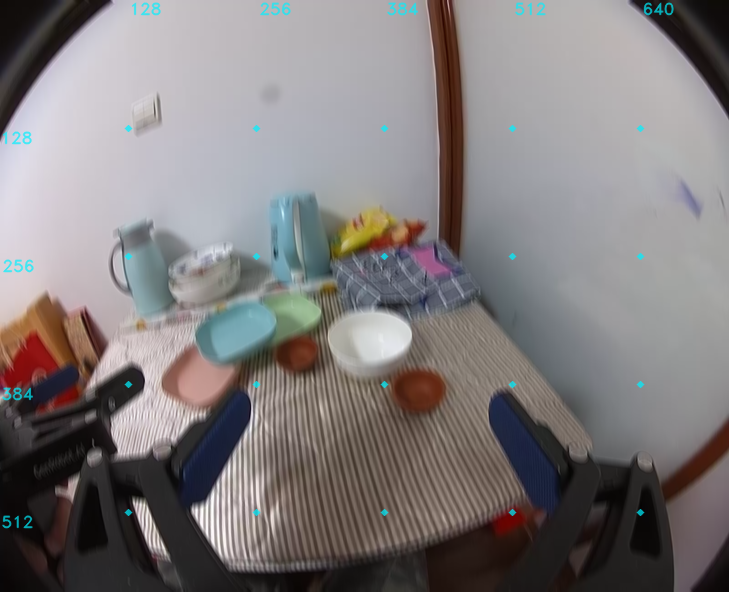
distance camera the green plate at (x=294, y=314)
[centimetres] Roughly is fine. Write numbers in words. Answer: fifty-five centimetres
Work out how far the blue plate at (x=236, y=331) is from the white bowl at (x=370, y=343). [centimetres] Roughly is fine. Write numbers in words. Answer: twenty-four centimetres
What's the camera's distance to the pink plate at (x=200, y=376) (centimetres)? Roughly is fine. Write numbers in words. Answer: forty-one centimetres
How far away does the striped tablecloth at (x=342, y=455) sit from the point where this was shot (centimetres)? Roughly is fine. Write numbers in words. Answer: thirty-one centimetres
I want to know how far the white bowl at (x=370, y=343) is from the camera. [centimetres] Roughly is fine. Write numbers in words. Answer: forty-four centimetres
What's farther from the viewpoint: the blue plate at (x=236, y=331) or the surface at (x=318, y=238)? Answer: the surface at (x=318, y=238)
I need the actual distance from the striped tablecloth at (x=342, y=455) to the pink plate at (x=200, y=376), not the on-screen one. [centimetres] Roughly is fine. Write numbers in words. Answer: twenty-eight centimetres
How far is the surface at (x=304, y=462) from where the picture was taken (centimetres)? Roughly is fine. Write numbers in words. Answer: thirty centimetres
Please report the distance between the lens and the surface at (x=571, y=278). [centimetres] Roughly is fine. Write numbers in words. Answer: forty-one centimetres
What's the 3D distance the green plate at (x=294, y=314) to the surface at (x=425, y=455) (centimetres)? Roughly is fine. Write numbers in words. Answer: thirty-seven centimetres
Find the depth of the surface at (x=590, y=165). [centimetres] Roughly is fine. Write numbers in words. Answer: twenty-nine centimetres
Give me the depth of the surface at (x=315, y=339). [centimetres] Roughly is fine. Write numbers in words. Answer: forty-nine centimetres
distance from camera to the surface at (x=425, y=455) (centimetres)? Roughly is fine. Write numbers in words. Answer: thirty centimetres
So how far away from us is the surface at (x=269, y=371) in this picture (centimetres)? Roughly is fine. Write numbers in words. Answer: forty-three centimetres
